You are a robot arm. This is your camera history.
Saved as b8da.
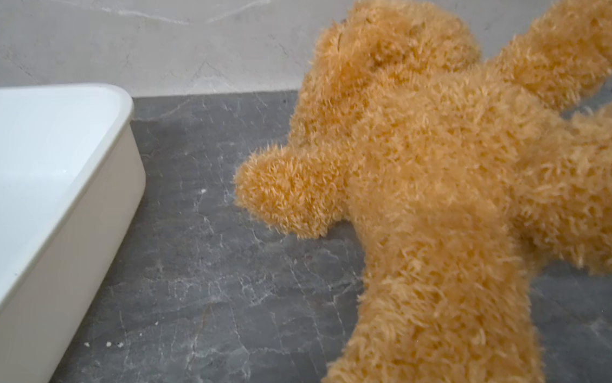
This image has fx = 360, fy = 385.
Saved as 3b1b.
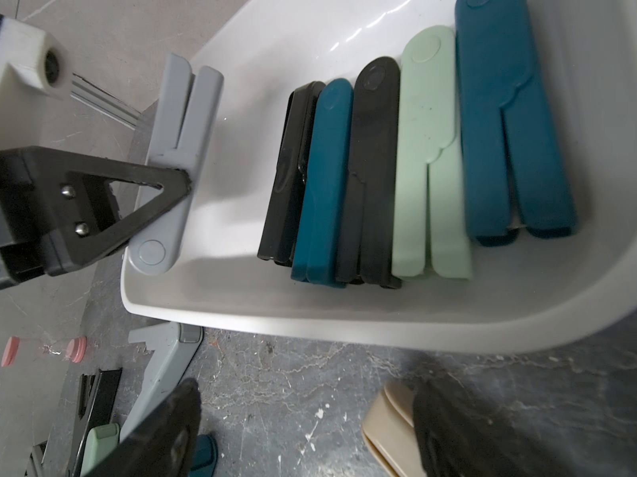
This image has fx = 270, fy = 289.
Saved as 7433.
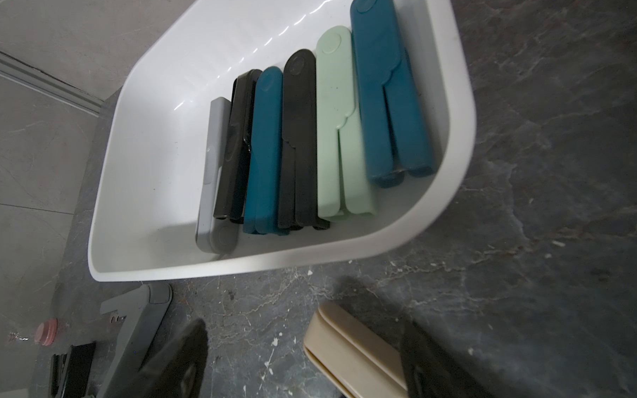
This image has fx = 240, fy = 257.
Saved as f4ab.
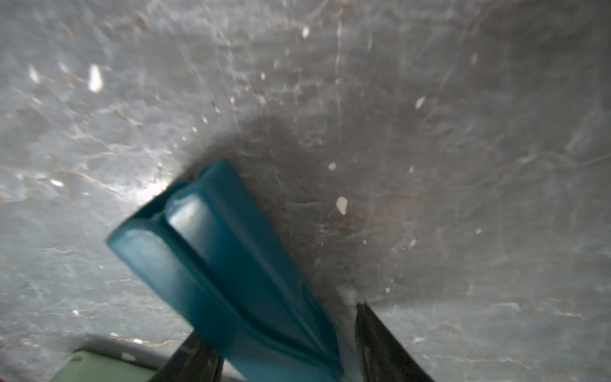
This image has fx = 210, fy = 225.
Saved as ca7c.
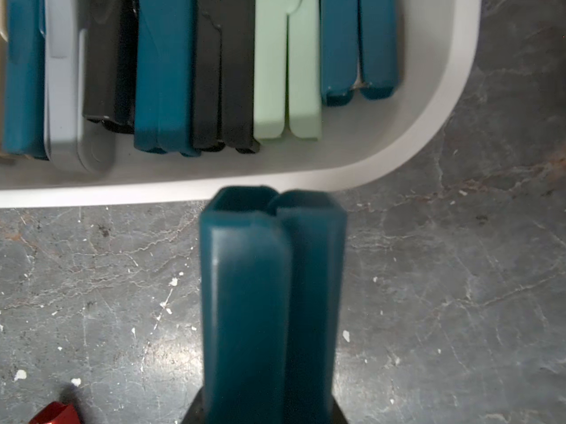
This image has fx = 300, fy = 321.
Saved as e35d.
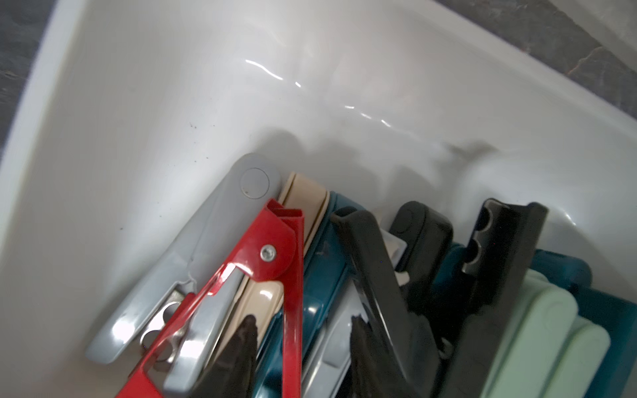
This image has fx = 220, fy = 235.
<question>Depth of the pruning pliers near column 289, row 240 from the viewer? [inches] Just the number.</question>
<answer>4.0</answer>
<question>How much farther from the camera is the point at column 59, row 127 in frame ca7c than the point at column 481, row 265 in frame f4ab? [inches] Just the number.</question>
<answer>3.1</answer>
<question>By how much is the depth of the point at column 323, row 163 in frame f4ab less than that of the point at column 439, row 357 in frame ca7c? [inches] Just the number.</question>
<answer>4.3</answer>
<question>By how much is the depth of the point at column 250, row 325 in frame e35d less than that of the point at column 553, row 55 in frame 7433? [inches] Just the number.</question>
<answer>2.1</answer>
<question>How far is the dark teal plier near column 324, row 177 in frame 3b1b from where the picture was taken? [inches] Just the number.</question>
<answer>7.3</answer>
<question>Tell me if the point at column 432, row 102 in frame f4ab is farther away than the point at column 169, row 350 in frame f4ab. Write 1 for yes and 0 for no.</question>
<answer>0</answer>
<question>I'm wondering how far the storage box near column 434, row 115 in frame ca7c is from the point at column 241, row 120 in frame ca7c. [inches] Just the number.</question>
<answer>3.6</answer>
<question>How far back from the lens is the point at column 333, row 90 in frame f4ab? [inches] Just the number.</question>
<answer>2.4</answer>
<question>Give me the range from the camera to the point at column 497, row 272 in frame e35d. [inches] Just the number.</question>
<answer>5.0</answer>
